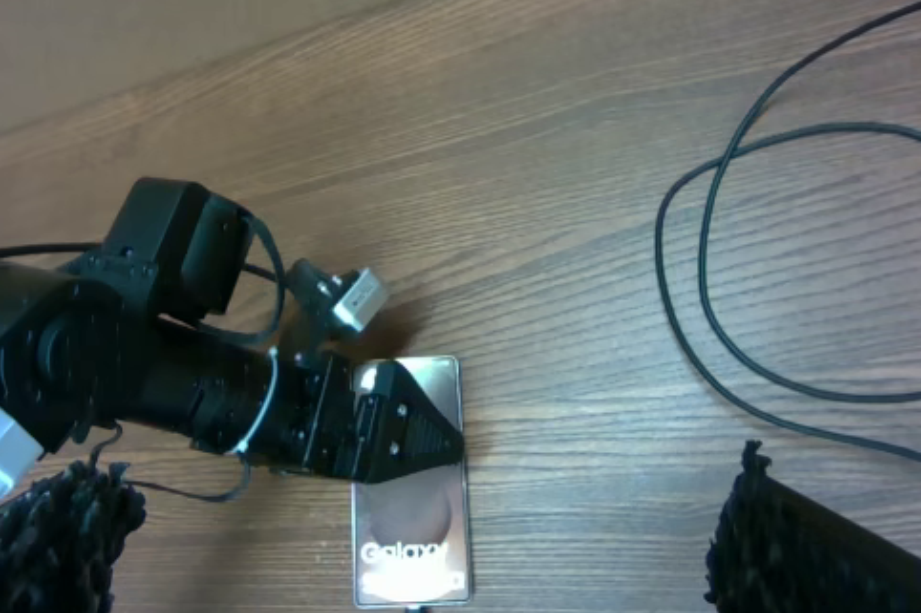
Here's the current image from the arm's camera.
In the left-right direction, how far is the phone from the fingers? In metres, please.
Left: 0.015 meters

What's the forward offset of the phone from the fingertips along the tool axis? In metres, please.
0.260 meters

